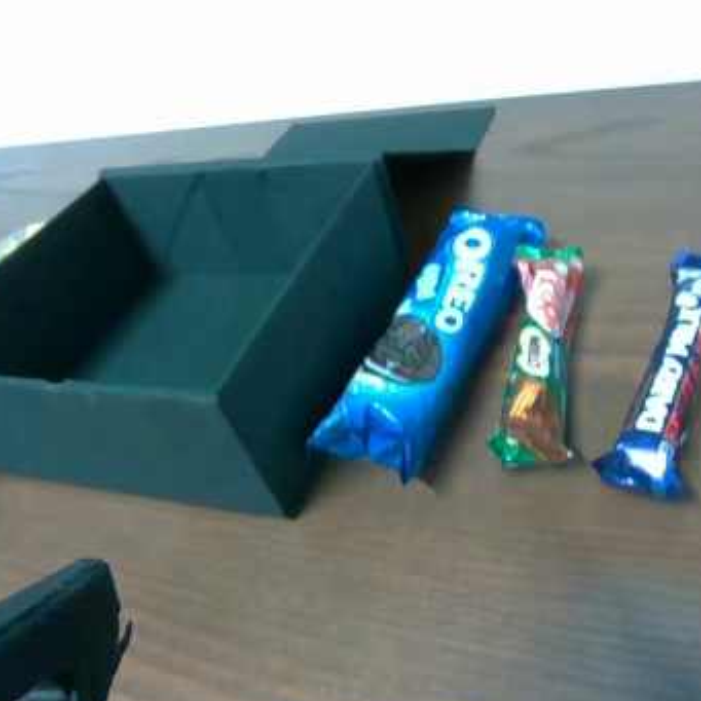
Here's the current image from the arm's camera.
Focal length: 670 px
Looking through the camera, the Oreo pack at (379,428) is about 0.274 m away.
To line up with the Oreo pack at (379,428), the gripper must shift left.
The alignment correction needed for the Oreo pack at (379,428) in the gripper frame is 0.022 m left and 0.065 m down.
